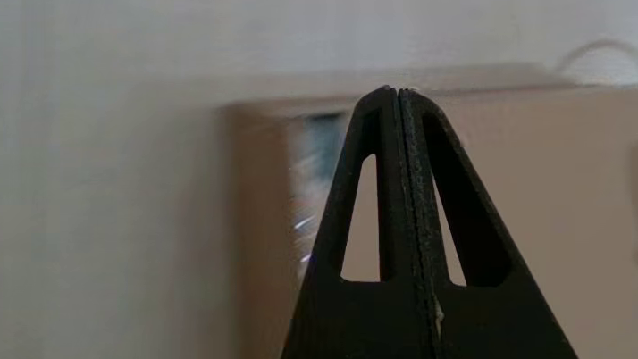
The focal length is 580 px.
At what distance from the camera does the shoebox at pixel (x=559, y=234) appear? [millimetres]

377 mm

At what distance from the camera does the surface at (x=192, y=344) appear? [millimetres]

420 mm

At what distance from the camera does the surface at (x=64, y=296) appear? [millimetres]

377 mm

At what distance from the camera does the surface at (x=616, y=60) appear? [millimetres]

556 mm

